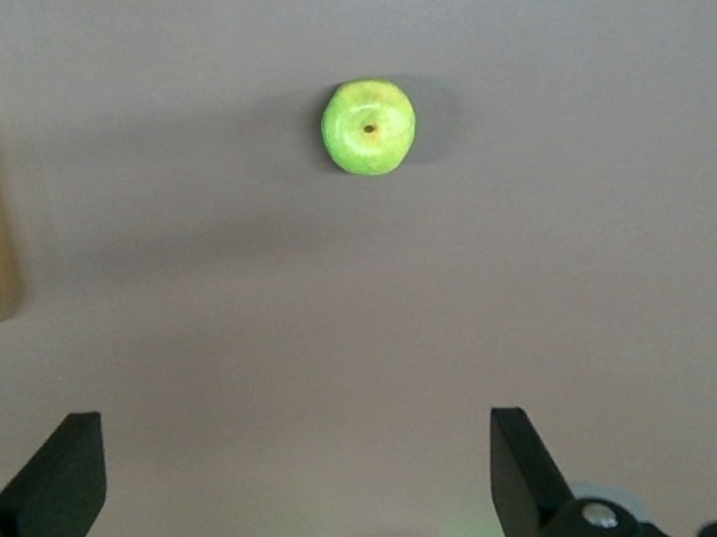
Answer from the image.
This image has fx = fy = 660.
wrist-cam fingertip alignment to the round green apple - 0.035 m to the right, 0.068 m up
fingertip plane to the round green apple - 0.358 m
